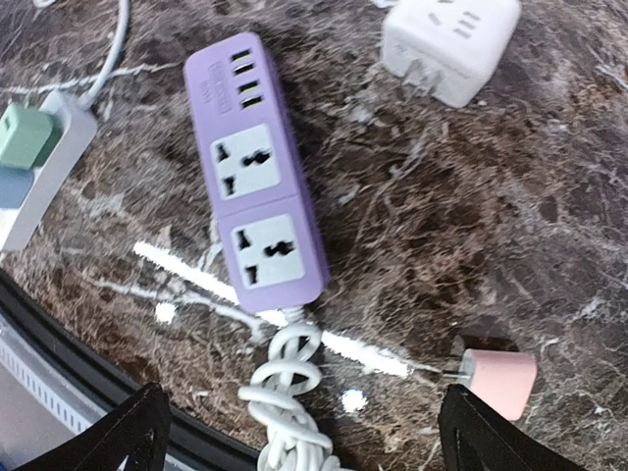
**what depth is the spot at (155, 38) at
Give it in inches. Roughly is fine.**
Approximately 8 in.

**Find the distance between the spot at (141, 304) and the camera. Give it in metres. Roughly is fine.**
Maybe 0.23 m.

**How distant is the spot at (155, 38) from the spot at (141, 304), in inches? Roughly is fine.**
I get 8 in.

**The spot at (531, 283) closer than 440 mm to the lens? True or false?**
True

